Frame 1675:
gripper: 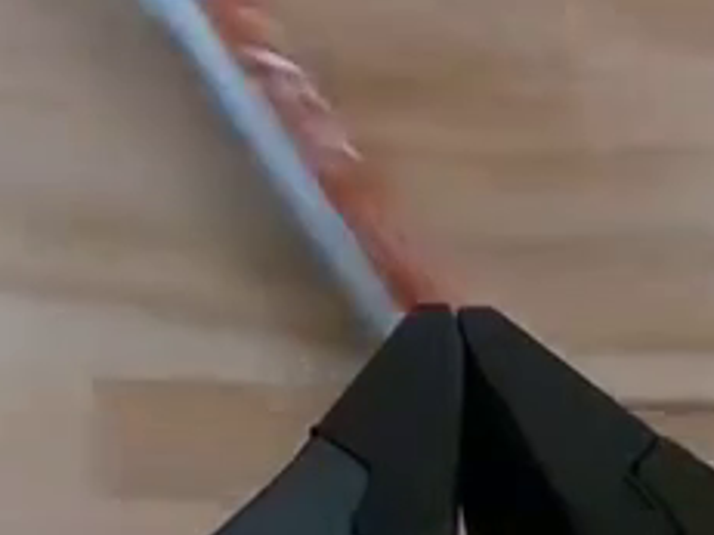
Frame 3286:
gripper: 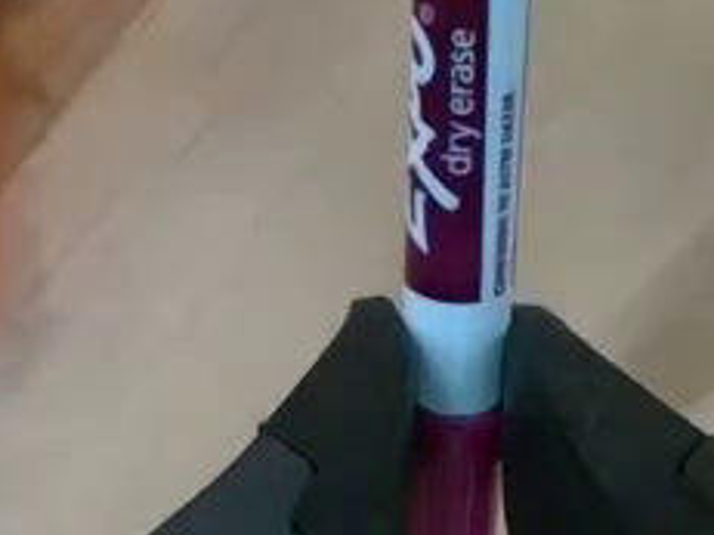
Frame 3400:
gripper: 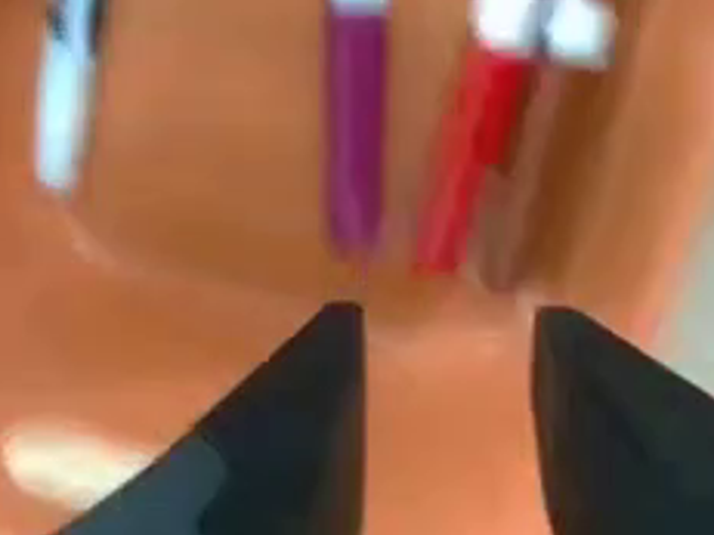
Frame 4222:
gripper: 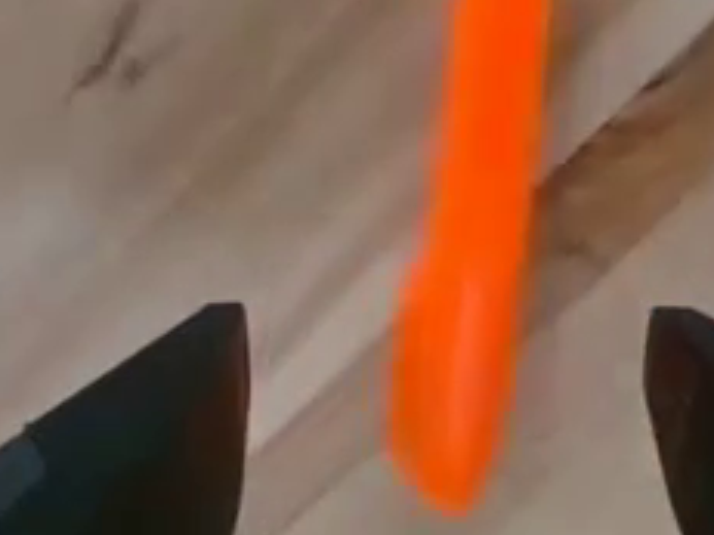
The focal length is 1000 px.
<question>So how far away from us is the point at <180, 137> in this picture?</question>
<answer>12.6 centimeters.</answer>
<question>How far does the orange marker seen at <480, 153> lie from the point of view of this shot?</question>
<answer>11.9 centimeters.</answer>
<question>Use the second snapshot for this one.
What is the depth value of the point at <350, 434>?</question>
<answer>7.5 centimeters.</answer>
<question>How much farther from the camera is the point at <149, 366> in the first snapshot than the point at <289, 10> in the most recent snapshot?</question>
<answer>2.3 centimeters.</answer>
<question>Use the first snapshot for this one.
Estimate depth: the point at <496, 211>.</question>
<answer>13.5 centimeters.</answer>
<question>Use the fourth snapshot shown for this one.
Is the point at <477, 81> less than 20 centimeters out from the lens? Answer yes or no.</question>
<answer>Yes.</answer>
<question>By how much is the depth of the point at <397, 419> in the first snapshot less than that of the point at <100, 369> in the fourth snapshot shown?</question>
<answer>6.2 centimeters.</answer>
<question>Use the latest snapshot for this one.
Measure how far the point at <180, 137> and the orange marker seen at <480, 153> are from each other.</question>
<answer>3.8 centimeters.</answer>
